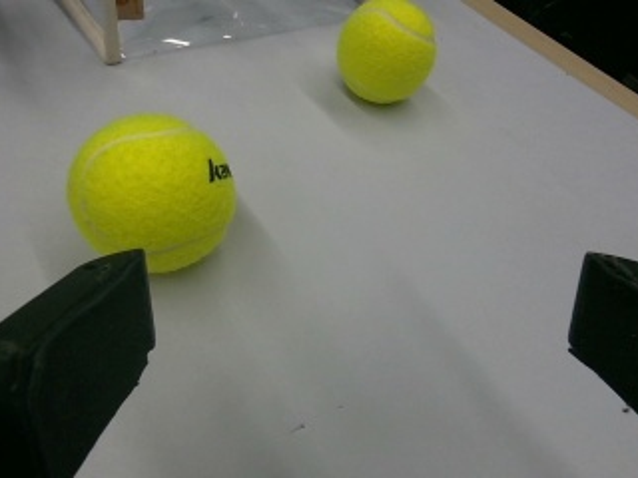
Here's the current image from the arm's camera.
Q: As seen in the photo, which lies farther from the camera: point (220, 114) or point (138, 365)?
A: point (220, 114)
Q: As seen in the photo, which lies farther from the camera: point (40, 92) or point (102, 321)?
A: point (40, 92)
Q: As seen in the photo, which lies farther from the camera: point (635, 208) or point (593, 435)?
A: point (635, 208)
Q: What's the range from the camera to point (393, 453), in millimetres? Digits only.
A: 170
